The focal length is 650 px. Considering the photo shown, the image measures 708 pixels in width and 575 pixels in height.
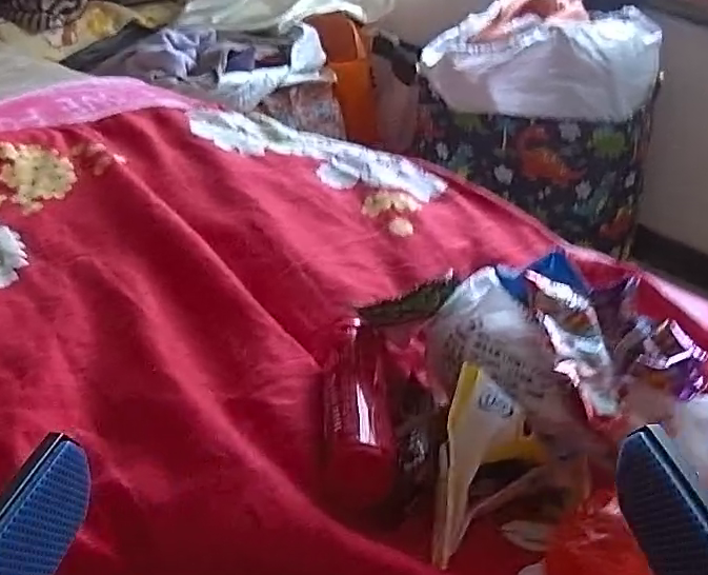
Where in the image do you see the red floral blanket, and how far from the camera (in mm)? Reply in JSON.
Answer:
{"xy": [32, 356], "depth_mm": 297}

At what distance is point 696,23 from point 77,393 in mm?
1531

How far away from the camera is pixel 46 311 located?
13.12 inches

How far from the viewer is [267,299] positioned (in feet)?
1.215

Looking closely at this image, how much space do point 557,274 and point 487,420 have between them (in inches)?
3.66

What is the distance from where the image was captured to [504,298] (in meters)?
0.270

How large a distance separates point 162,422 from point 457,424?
0.121 metres

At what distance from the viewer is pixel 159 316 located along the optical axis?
1.079ft

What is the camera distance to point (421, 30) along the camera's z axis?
171.0 cm

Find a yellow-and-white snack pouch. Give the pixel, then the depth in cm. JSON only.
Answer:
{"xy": [474, 439], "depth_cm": 23.5}

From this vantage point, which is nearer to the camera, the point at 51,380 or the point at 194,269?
the point at 51,380

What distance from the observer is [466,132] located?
1.264 metres

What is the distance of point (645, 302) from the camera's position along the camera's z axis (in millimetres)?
394

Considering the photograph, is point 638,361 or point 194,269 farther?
point 194,269

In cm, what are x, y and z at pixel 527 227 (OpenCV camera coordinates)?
(13.0, -4.4, 47.2)

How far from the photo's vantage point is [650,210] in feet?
5.002

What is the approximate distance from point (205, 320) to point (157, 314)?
0.026 metres

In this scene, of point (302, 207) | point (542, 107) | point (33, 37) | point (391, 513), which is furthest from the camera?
point (33, 37)

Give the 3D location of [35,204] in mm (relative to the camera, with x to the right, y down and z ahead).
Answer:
(-235, -60, 434)
